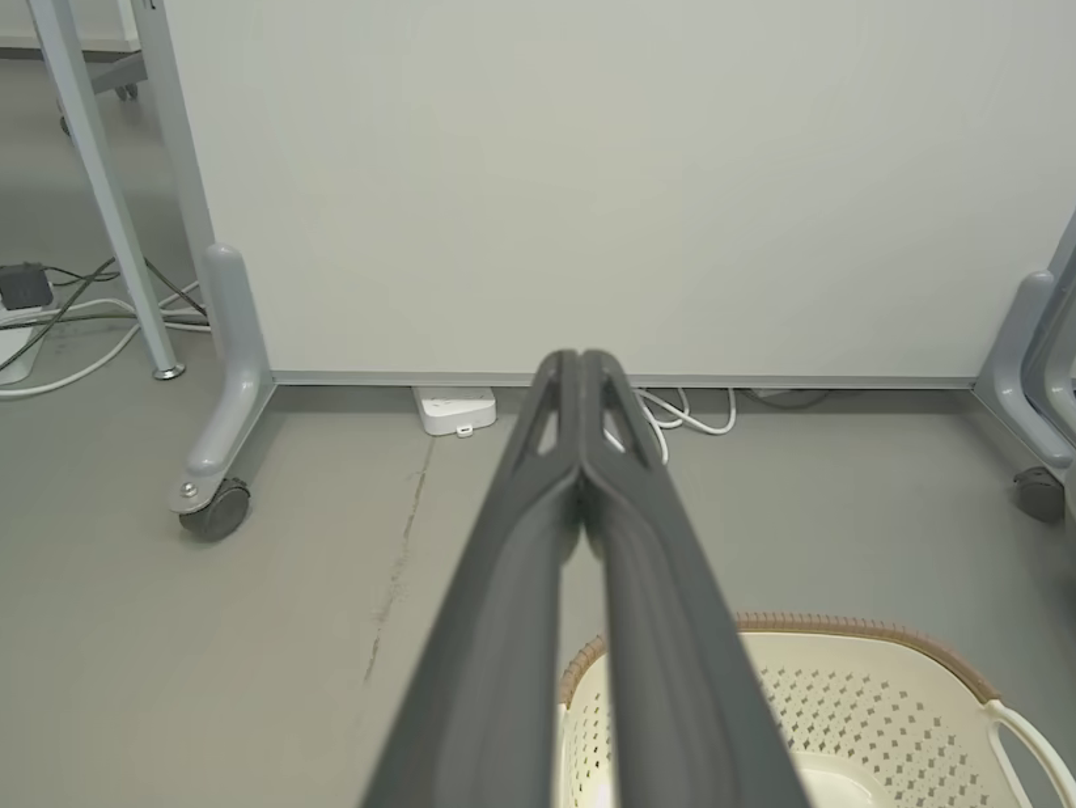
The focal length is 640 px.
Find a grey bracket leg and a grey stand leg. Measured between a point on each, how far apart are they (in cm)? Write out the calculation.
Grey bracket leg: pixel (1002, 394), depth ~ 83.0 cm
Grey stand leg: pixel (211, 496), depth ~ 62.7 cm
Gap across the image ~ 92.1 cm
Depth gap = 83.0 - 62.7 = 20.3 cm
Straight-line distance = sqrt(gap across the image**2 + depth gap**2) = sqrt(92.1**2 + 20.3**2) = 94.3 cm
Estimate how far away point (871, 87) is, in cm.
63.9
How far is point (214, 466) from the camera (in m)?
0.647
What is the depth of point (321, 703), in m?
0.527
